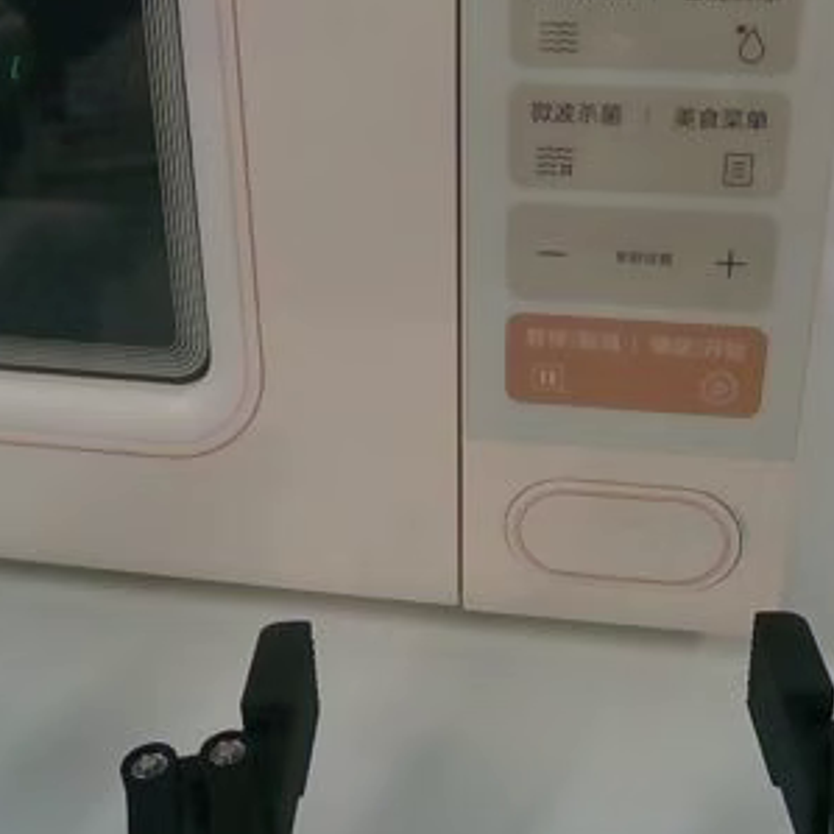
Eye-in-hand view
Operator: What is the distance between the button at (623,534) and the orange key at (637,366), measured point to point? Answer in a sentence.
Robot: Measured in 3D, the distance from the button to the orange key is 4.6 cm.
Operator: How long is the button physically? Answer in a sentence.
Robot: Measured end to end, the button is approximately 5.7 cm.
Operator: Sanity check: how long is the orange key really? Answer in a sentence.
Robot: Measured end to end, the orange key is approximately 5.8 cm.
